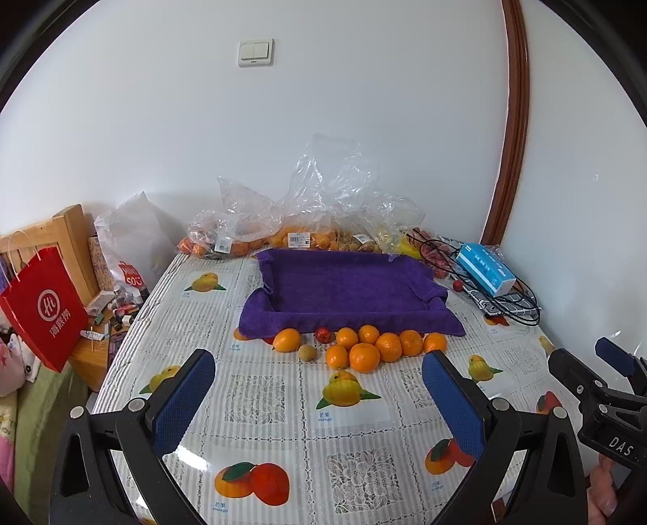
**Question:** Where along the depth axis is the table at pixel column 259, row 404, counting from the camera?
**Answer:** Close to 28.0 centimeters.

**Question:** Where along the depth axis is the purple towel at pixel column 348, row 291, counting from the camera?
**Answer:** Close to 49.0 centimeters.

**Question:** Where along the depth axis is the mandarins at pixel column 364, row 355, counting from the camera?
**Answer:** Close to 32.2 centimeters.

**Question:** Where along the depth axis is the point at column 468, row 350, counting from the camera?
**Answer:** Close to 37.7 centimeters.

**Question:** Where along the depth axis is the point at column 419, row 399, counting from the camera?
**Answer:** Close to 29.7 centimeters.

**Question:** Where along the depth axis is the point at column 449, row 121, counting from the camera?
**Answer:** Close to 53.7 centimeters.

